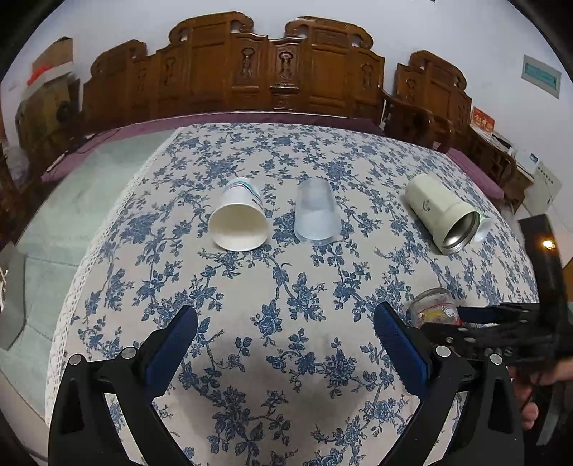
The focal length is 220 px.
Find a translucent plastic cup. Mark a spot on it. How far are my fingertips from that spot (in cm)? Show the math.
Where the fingertips would meet: pixel (286, 301), depth ≈ 13.1 cm
Translucent plastic cup: pixel (317, 220), depth ≈ 27.4 cm
Forward = object depth - fingertip depth = 27.4 - 13.1 = 14.3 cm
Right of the fingertips ≈ 3.9 cm
Down from the fingertips ≈ -6.3 cm
Total distance = √(forward² + right² + down²) = √(14.3² + 3.9² + (-6.3)²) = 16.1 cm
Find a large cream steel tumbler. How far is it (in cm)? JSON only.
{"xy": [452, 222], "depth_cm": 24.7}
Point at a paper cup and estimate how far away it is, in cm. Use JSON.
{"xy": [237, 225], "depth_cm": 25.0}
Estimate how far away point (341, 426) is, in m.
0.144
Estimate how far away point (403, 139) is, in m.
0.854
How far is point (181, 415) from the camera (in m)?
0.137
